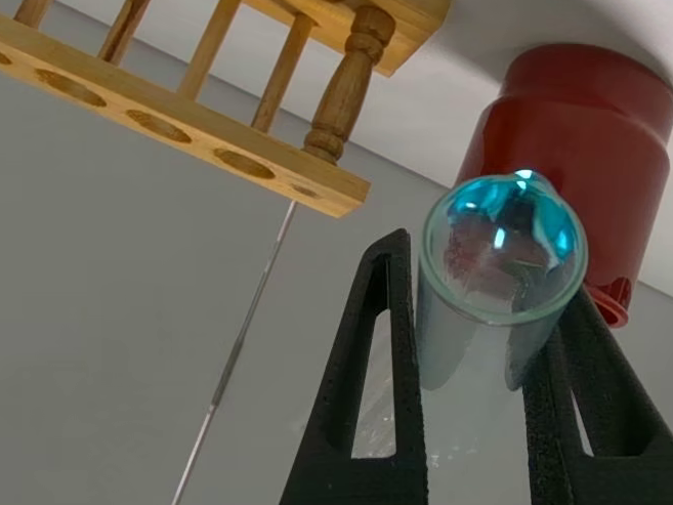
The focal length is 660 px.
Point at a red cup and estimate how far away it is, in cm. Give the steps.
Pixel: (576, 121)
Edge pixels: (468, 148), (658, 201)
Size in the image = √((658 - 468)² + (201 - 148)²) = 197 px
Physical size ≈ 7.4 cm
Depth = focal length · physical size / size in the image = 660 · 7.4 / 197 = 24.8 cm
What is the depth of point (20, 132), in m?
0.385
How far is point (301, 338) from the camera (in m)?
0.442
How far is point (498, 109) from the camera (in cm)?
25.3
